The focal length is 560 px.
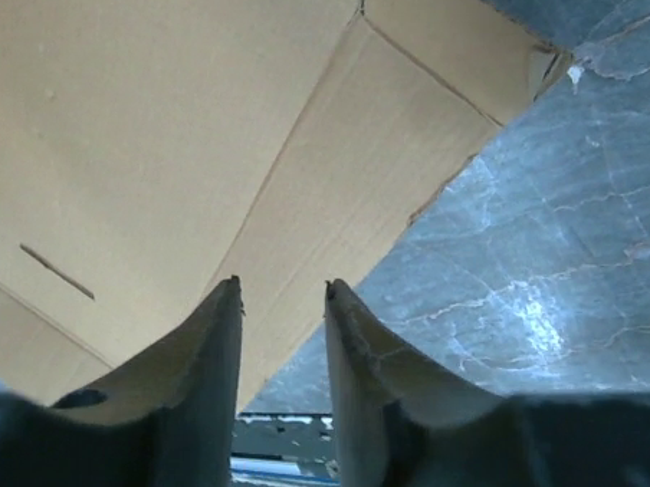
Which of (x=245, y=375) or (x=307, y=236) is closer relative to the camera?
(x=307, y=236)

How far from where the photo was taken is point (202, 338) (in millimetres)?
100

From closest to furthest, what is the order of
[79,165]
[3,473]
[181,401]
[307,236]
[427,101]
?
[3,473]
[181,401]
[427,101]
[307,236]
[79,165]

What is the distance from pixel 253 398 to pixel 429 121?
0.749 feet

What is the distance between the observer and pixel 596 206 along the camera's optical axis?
0.191 m

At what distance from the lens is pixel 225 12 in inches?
7.74

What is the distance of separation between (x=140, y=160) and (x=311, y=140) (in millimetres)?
93

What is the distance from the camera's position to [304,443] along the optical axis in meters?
0.363

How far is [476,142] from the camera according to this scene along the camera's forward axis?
0.632 feet

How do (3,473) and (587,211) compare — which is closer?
(3,473)

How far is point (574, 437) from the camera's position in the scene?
0.112ft

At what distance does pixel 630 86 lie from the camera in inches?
6.47

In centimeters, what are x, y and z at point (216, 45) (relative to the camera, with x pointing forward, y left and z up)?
(20.6, 4.1, 7.4)

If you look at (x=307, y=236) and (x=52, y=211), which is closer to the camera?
(x=307, y=236)

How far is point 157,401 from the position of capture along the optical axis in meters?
0.072

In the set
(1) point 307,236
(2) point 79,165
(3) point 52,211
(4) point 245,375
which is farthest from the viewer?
(4) point 245,375

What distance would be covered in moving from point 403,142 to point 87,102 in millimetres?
148

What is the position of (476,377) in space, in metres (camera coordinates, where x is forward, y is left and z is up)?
(0.264, -0.069, -0.061)

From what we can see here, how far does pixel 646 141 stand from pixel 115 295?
29.2 centimetres

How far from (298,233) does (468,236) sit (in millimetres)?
74

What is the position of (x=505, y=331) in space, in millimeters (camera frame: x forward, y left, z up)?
(240, -75, -36)

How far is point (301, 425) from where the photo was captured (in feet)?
1.154

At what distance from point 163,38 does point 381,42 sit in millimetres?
88
